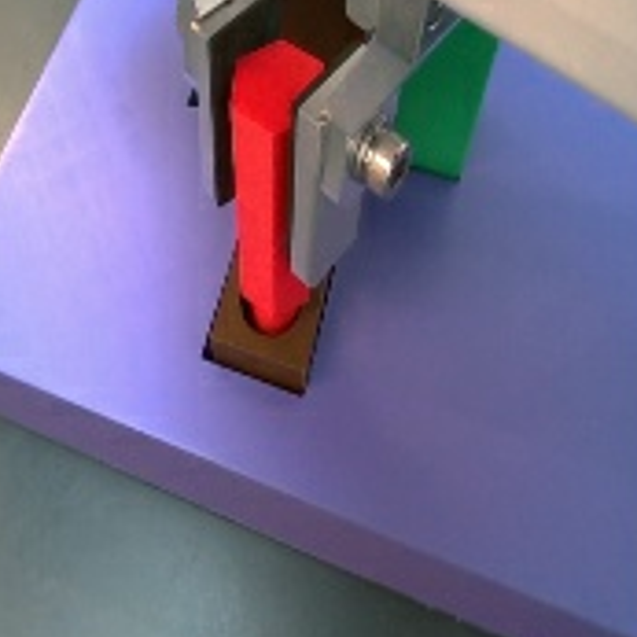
point (49,399) distance from viewpoint - 0.18 m
sensor-to-point (395,373) distance - 0.18 m
distance camera to point (167,97) - 0.22 m
point (31,469) depth value - 0.22 m
point (484,329) range from camera - 0.19 m
sensor-to-point (296,388) distance - 0.17 m
point (480,579) depth estimate - 0.16 m
